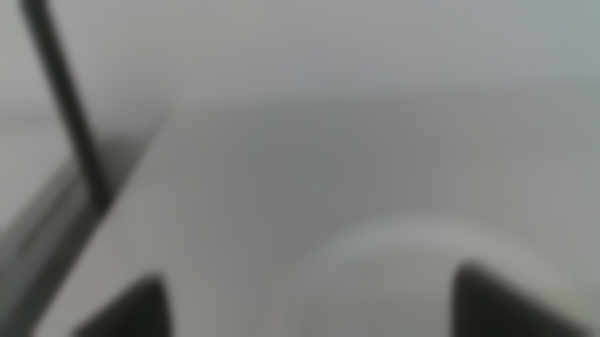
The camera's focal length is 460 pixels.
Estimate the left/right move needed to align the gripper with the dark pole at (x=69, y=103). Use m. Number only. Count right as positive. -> -0.196
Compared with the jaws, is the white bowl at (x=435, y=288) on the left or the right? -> right
